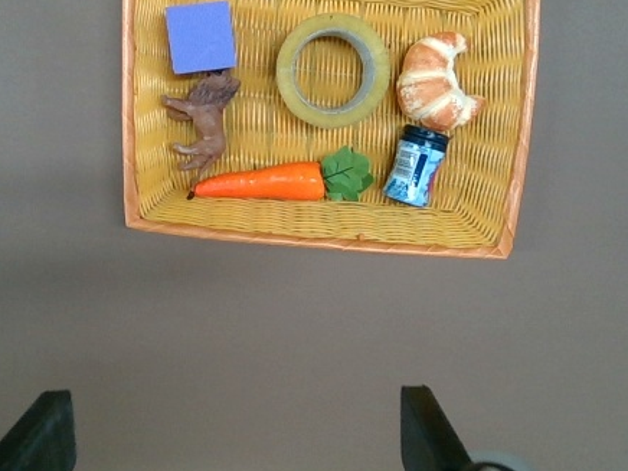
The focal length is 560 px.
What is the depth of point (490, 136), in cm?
57.6
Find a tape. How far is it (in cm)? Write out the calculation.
Pixel: (344, 26)
Edge pixels: (333, 13), (333, 127)
Size in the image = 127 − 13 = 114 px
Physical size ≈ 10.9 cm
Distance = focal length × physical size / size in the image = 560 × 10.9 / 114 = 53.5 cm
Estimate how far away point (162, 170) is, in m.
0.581
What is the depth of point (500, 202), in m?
0.565
